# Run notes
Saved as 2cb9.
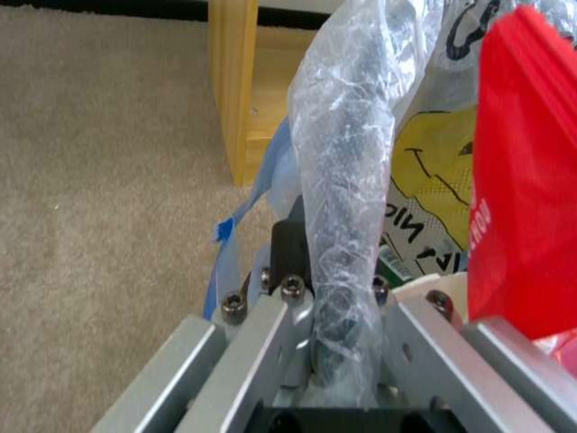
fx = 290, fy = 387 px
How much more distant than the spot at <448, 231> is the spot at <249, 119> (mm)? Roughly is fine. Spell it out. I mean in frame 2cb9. three hundred forty-six millimetres
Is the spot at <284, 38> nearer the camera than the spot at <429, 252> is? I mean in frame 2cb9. no
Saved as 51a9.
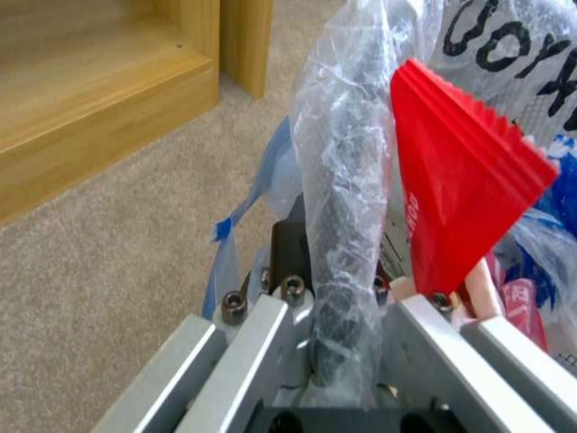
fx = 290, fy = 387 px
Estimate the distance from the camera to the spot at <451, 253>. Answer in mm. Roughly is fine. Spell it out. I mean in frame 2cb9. two hundred fifty-five millimetres
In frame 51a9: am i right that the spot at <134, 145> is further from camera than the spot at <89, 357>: yes
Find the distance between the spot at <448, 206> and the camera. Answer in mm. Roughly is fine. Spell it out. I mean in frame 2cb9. two hundred thirty-nine millimetres
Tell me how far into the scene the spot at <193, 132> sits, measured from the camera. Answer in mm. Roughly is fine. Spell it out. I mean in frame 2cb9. six hundred seventy-seven millimetres
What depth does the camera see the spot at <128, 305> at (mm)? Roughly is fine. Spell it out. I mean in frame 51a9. four hundred twenty-one millimetres
